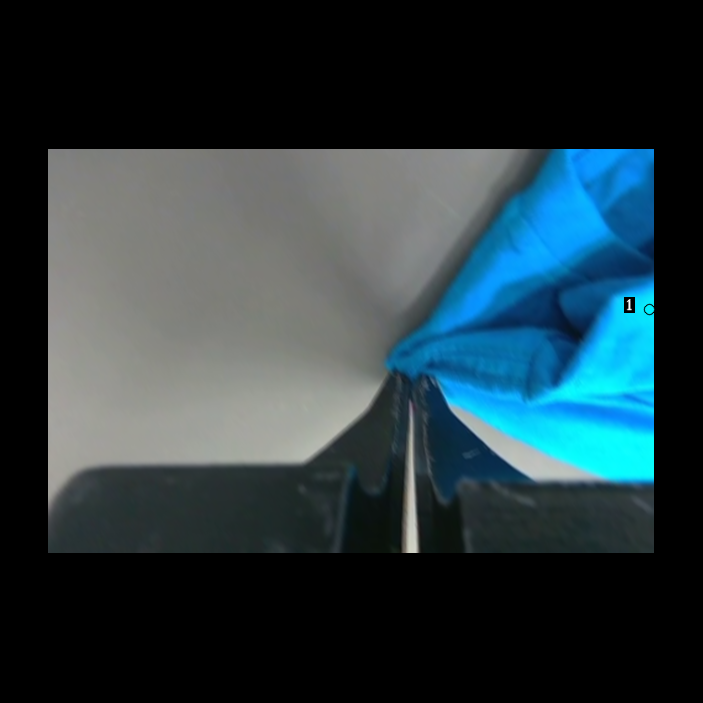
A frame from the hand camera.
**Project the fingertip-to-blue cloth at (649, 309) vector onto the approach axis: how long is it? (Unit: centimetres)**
1.2

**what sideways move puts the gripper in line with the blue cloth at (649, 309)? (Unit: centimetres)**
right by 6.9

